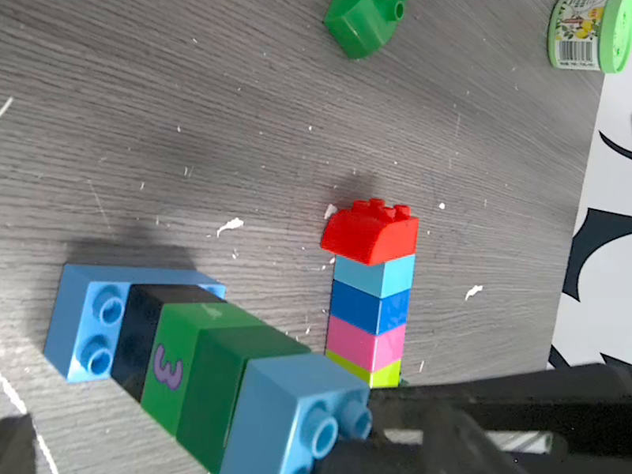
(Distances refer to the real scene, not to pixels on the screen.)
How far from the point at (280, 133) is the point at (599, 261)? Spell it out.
Sixty-four centimetres.
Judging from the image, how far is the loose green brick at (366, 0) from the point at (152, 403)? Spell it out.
Nineteen centimetres.
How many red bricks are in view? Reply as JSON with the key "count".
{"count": 1}
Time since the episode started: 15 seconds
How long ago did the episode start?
The episode started 15 seconds ago.
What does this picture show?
It shows colourful toy building bricks, some joined into stacks, on a grey wood-grain surface, with a small green-lidded container near the top right corner.
